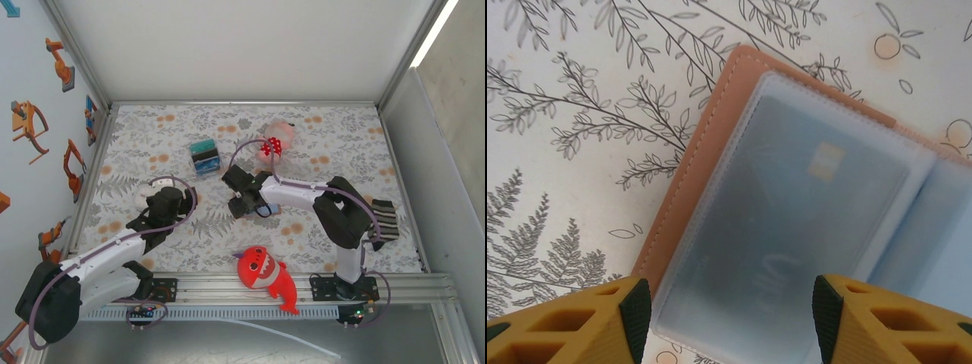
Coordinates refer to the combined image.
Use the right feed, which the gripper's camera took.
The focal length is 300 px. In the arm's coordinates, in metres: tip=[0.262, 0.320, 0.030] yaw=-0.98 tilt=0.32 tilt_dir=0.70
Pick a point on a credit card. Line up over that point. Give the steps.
Credit card: pixel (790, 198)
Where the gripper would land: (733, 278)
Gap right in the image: about 0.019 m
Gap up in the image: about 0.028 m
Image right, in the arm's axes = (cos(yaw), sin(yaw)) = (cos(-0.98), sin(-0.98)) = (0.557, -0.830)
Image up, in the arm's axes = (-sin(yaw), cos(yaw)) = (0.830, 0.557)
Move = gap right * image right + gap up * image up = 0.019 * (0.557, -0.830) + 0.028 * (0.830, 0.557) = (0.034, 0.000) m
Goal = tip + move = (0.262, 0.320) + (0.034, 0.000) = (0.296, 0.320) m
Length of the move = sqrt(0.034^2 + 0.000^2) = 0.034 m
Lined up before moving (within 0.02 m)? 0.034 >= 0.02, so no
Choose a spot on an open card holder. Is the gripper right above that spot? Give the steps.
Open card holder: pixel (700, 171)
Where the gripper would land: (733, 278)
Gap right in the image: about -0.012 m
Gap up in the image: about 0.037 m
Image right, in the arm's axes = (cos(yaw), sin(yaw)) = (cos(-0.98), sin(-0.98)) = (0.557, -0.830)
Image up, in the arm's axes = (-sin(yaw), cos(yaw)) = (0.830, 0.557)
Move = gap right * image right + gap up * image up = -0.012 * (0.557, -0.830) + 0.037 * (0.830, 0.557) = (0.024, 0.031) m
Goal = tip + move = (0.262, 0.320) + (0.024, 0.031) = (0.286, 0.351) m
Length of the move = sqrt(0.024^2 + 0.031^2) = 0.039 m
Lined up (within 0.02 m)? 0.039 >= 0.02, so no
